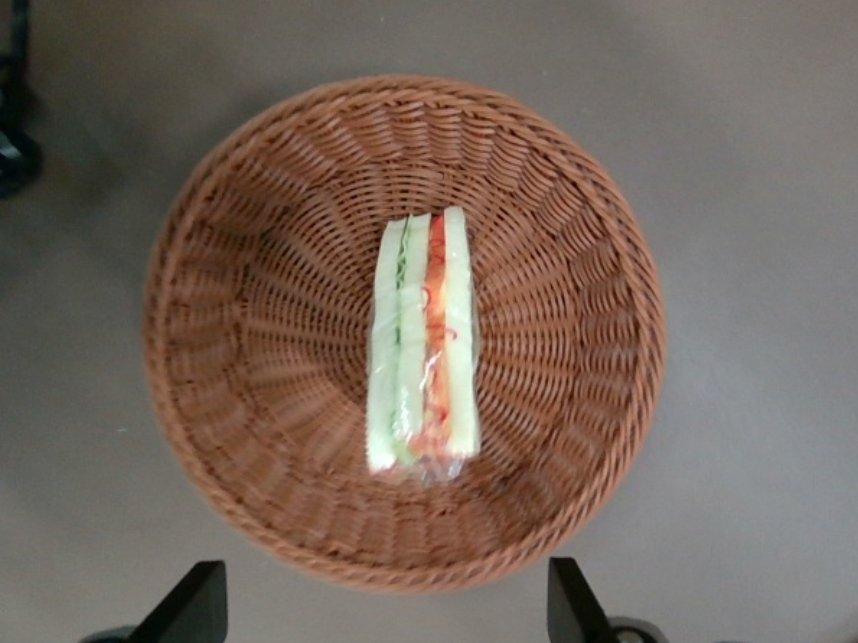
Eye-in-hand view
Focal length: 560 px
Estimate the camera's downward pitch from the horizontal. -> 83°.
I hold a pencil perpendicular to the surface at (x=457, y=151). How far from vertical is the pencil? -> 47°.
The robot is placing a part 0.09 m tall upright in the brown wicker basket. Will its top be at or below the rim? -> No.
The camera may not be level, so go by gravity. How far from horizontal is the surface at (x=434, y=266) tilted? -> 37°.
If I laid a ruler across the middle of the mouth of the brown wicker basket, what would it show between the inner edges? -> 0.26 m.
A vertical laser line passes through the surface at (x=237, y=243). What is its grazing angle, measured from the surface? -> 40°.
